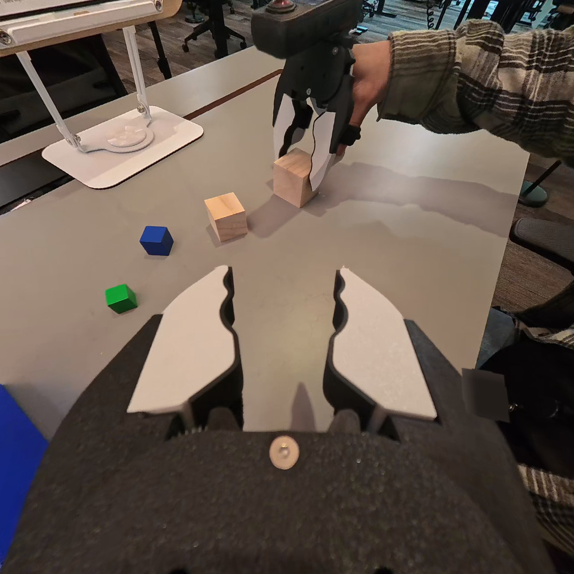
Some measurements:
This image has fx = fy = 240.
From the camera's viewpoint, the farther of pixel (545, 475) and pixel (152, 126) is pixel (152, 126).
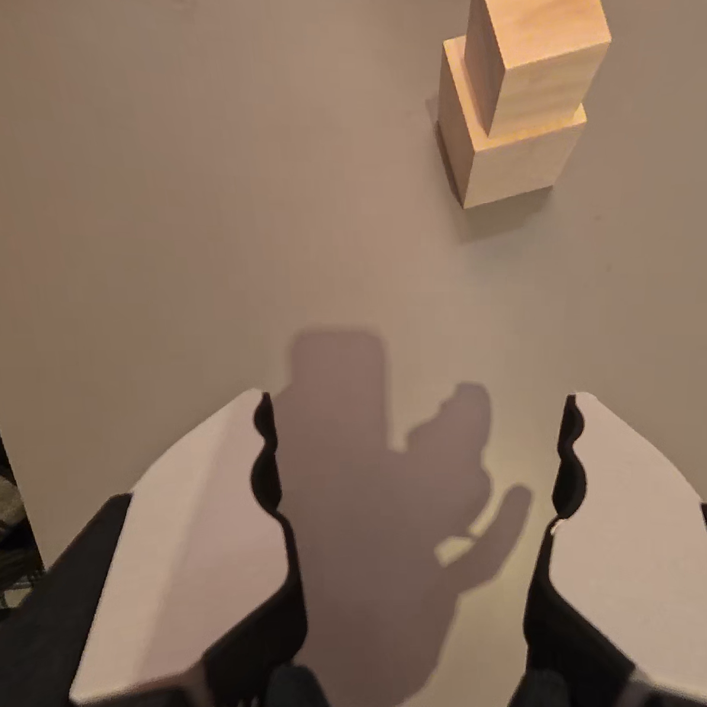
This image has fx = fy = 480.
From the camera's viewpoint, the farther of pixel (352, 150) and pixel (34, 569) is pixel (34, 569).
